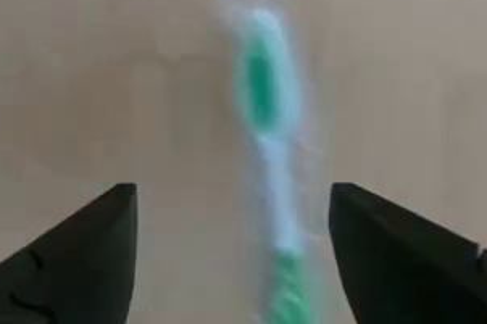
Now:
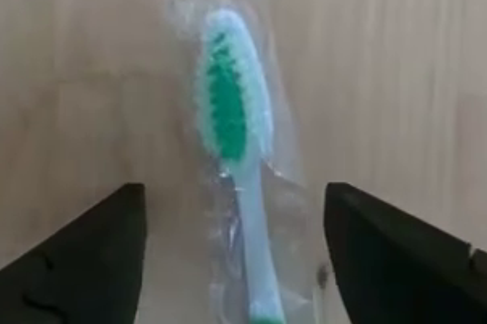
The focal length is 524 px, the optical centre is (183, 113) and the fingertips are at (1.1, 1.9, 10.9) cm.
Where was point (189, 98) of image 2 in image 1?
[233, 80]
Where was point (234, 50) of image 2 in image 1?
[269, 47]
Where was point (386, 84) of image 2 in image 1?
[388, 61]
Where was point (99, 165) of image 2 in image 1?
[162, 129]
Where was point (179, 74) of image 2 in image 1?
[225, 60]
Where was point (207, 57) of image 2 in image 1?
[247, 51]
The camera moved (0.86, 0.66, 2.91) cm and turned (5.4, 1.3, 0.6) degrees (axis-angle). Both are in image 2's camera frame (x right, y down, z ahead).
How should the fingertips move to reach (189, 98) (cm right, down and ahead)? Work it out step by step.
Match in image 1: (233, 80)
Lens distortion: small
Without the rotation = (233, 80) rotated by (-5.4, -1.3, -0.6) degrees = (221, 129)
Parallax in x = 221 − 189 = 32 px
Pixels from centre = 221 − 183 = 38 px
Depth = (focal length × move right − pixels from centre × move ahead) / parallax = (524 × 0.86 − 38 × 2.91) / 32 = (450.64 − 110.58) / 32 = 340.06 / 32 = 10.6 cm
Right of the camera = (x − centre x) × depth / focal length = (189 − 183) × 10.6 / 524 = 0.1 cm
Down from the camera = (y − centre y) × depth / focal length = (98 − 113) × 10.6 / 524 = -0.3 cm
Offset = (right, down, depth) − fingertips = (0.1, -0.3, 10.6) − (1.1, 1.9, 10.9) = (-1.0, -2.2, -0.3) cm
Would the fingertips close on that exact spot? no
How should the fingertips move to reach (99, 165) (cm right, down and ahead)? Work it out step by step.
Match in image 1: (162, 129)
Lens distortion: small
Without the rotation = (162, 129) rotated by (-5.4, -1.3, -0.6) degrees = (150, 179)
Parallax in x = 150 − 99 = 51 px
Pixels from centre = 150 − 183 = -33 px
Depth = (focal length × move right − pixels from centre × move ahead) / parallax = (524 × 0.86 − (-33) × 2.91) / 51 = (450.64 − (-96.03)) / 51 = 546.67 / 51 = 10.7 cm
Right of the camera = (x − centre x) × depth / focal length = (99 − 183) × 10.7 / 524 = -1.7 cm
Down from the camera = (y − centre y) × depth / focal length = (165 − 113) × 10.7 / 524 = 1.1 cm
Offset = (right, down, depth) − fingertips = (-1.7, 1.1, 10.7) − (1.1, 1.9, 10.9) = (-2.8, -0.8, -0.2) cm
Would the fingertips close on that exact spot? maybe
